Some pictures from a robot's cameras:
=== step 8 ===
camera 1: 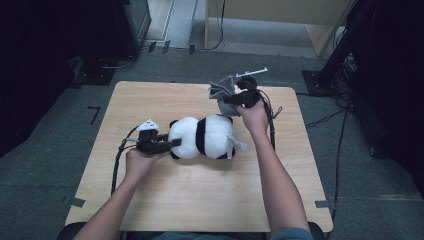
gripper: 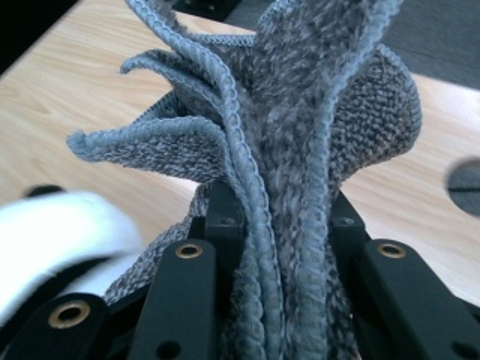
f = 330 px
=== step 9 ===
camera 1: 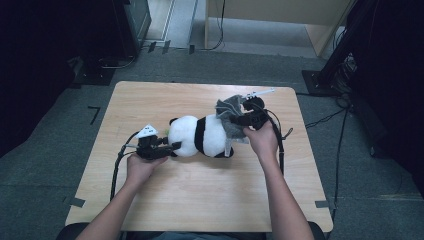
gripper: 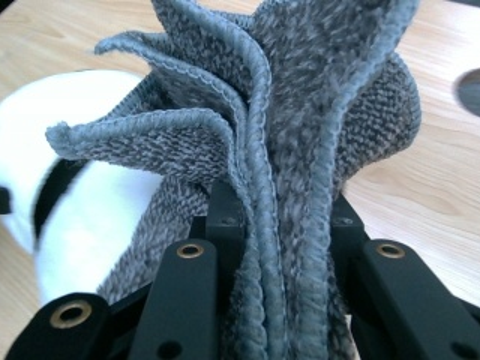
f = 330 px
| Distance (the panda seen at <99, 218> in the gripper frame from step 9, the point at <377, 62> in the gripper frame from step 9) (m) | 0.116 |
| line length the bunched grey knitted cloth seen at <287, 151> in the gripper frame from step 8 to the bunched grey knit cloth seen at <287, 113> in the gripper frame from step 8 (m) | 0.012 |
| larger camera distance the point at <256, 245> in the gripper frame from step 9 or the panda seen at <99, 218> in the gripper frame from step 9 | panda seen at <99, 218> in the gripper frame from step 9 |
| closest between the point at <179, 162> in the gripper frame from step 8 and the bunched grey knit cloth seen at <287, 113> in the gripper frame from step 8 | bunched grey knit cloth seen at <287, 113> in the gripper frame from step 8 |
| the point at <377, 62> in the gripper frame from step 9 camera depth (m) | 0.083 |
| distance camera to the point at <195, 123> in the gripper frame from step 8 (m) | 0.104 |
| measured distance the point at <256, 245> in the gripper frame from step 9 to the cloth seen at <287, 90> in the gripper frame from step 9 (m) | 0.045 |
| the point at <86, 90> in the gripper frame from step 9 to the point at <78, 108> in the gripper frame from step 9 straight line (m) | 0.013 |
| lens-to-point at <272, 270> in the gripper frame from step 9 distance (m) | 0.074 |
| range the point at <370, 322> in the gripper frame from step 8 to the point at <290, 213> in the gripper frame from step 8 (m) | 0.028 |
